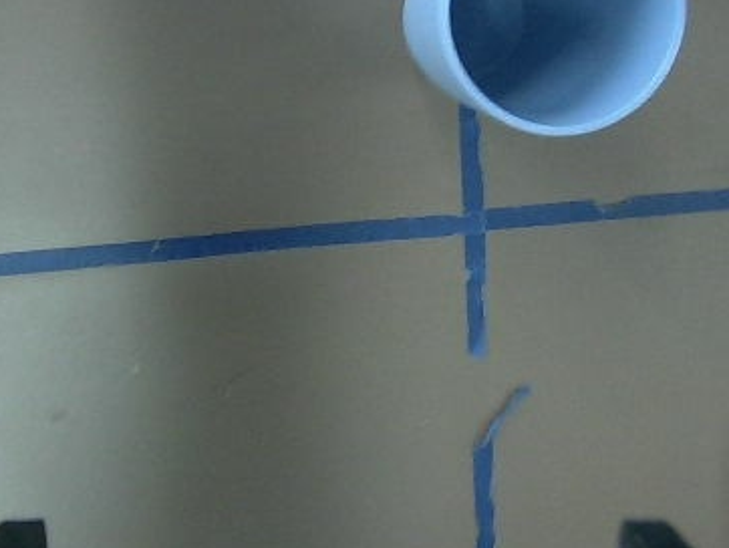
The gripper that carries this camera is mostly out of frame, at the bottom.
The cup at [544, 13] is on the left or the right of the end effector?

Right, I think.

From the camera's perspective on the wrist, up or down to point at the cup at [544, 13]?

Up in the wrist-cam view.

How far ahead of your fingertips is the cup at [544, 13], counting only the way the gripper faces (m)?

Estimated 0.235 meters.

